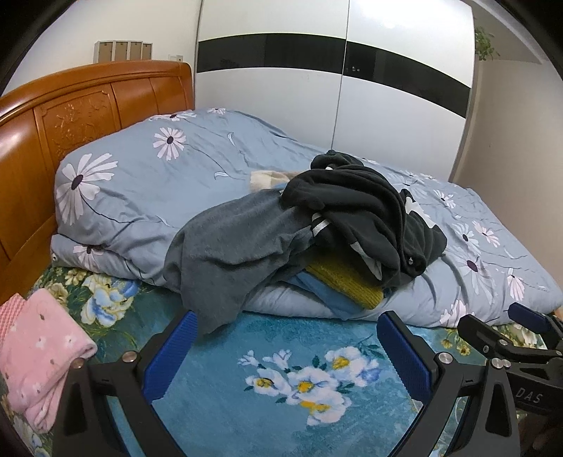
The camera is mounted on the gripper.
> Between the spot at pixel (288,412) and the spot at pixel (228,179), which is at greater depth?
The spot at pixel (228,179)
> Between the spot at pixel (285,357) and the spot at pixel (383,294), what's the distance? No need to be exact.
21 centimetres
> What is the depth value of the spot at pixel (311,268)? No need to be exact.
35 centimetres
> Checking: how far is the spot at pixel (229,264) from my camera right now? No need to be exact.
29 centimetres
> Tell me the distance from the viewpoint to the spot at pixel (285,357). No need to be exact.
32 centimetres
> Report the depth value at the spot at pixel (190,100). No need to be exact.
89 centimetres
